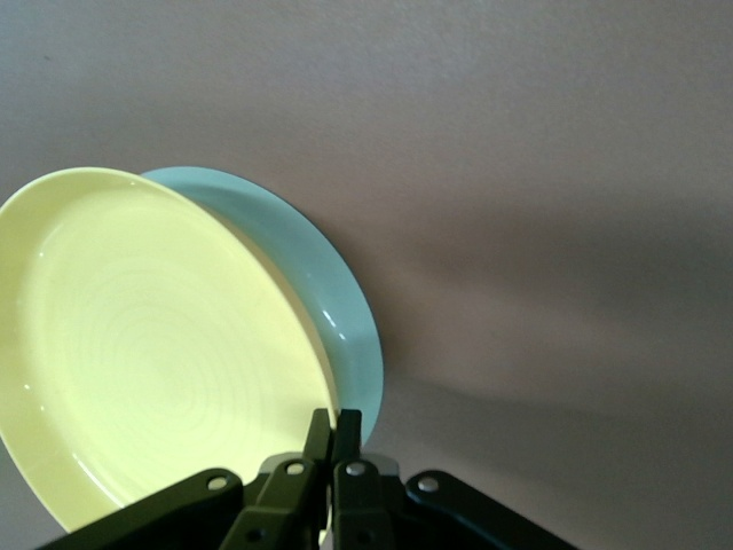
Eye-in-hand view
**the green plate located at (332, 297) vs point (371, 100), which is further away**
I'd go with the green plate located at (332, 297).

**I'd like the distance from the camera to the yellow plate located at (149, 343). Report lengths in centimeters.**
Around 19.1 cm.

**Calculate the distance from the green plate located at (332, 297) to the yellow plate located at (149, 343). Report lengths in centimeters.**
Around 8.2 cm, point to point.

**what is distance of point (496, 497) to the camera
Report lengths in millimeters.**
Point (496, 497) sits about 203 mm away.

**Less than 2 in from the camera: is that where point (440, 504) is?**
No

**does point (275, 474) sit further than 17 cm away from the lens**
No

